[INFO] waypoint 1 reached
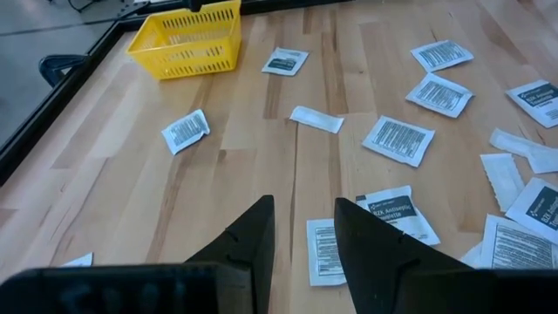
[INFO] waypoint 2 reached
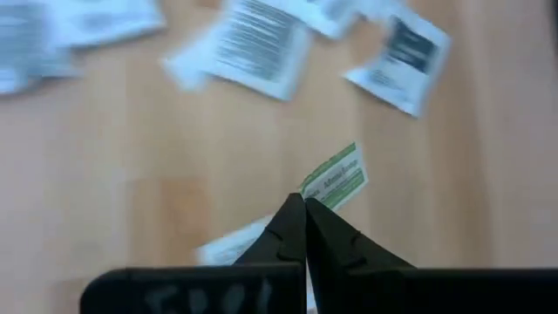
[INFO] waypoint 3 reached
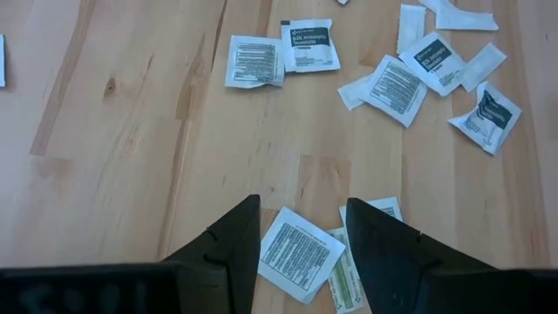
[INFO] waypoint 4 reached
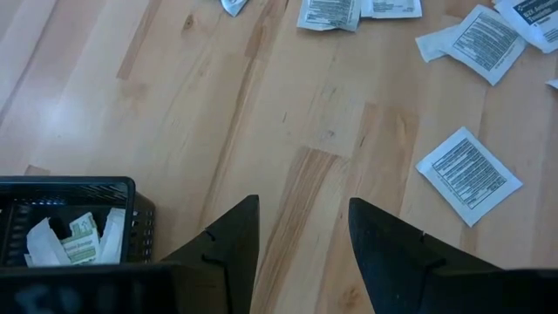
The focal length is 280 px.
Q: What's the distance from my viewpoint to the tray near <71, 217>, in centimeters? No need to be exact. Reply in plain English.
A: The depth is 22 cm.
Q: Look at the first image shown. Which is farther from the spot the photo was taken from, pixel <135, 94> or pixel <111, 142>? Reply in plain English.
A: Farther: pixel <135, 94>
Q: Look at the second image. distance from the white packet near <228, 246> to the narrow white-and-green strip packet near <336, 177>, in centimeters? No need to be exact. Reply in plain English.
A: The distance is about 7 cm.
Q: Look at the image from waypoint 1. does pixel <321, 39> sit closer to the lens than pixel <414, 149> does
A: no
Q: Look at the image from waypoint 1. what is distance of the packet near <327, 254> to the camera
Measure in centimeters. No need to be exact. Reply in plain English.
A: 22 cm, roughly.
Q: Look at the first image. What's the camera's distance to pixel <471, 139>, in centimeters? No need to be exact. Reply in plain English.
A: 27 cm or so.
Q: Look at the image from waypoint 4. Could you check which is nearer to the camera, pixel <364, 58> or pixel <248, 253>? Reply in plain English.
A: Pixel <248, 253>, by the look of it.
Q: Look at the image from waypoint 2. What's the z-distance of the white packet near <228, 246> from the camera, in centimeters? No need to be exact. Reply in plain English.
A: Roughly 16 cm from the viewpoint.
